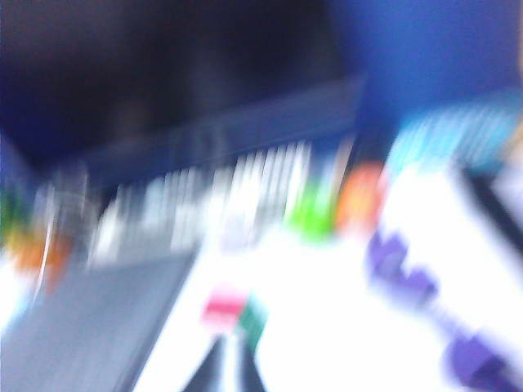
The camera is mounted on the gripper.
Check the distance from my fingertips to the cube at pixel <235, 314>. (Unit: cm) Digits only.
32.7
